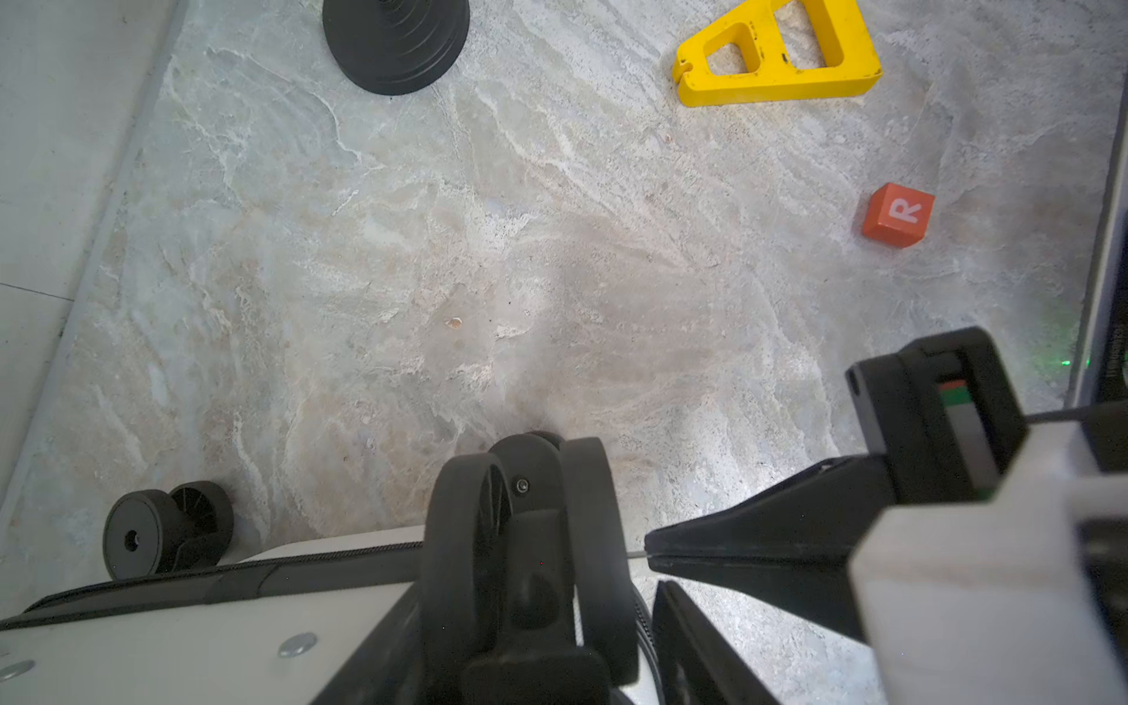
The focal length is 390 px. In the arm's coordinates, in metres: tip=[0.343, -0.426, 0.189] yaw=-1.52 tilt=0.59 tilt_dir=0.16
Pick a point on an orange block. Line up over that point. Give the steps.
Orange block: pixel (899, 214)
Where the gripper would land: (551, 587)
Gap right in the picture ≈ 0.214 m
Gap up in the picture ≈ 0.156 m
Picture right, in the arm's axes = (cos(yaw), sin(yaw)) = (cos(-1.52), sin(-1.52)) = (0.051, -0.999)
Picture up, in the arm's axes = (-sin(yaw), cos(yaw)) = (0.999, 0.051)
Move = gap right × picture right + gap up × picture up = 0.214 × (0.051, -0.999) + 0.156 × (0.999, 0.051) = (0.167, -0.206) m
New position = tip + move = (0.343, -0.426) + (0.167, -0.206) = (0.510, -0.632) m
Length of the move = √(0.167² + (-0.206)²) = 0.265 m
Already lined up (within 0.02 m)? 0.265 ≥ 0.02, so no
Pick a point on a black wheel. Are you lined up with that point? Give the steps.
Black wheel: pixel (147, 532)
Where the gripper would land: (551, 587)
Gap right in the picture ≈ -0.267 m
Gap up in the picture ≈ -0.030 m, ignoring height (the point only appears above the landing spot because of the viewpoint)
Picture right, in the arm's axes = (cos(yaw), sin(yaw)) = (cos(-1.52), sin(-1.52)) = (0.051, -0.999)
Picture up, in the arm's axes = (-sin(yaw), cos(yaw)) = (0.999, 0.051)
Move = gap right × picture right + gap up × picture up = -0.267 × (0.051, -0.999) + (-0.030) × (0.999, 0.051) = (-0.044, 0.265) m
New position = tip + move = (0.343, -0.426) + (-0.044, 0.265) = (0.299, -0.161) m
Length of the move = √((-0.044)² + 0.265²) = 0.269 m
Lined up (within 0.02 m)? 0.269 ≥ 0.02, so no
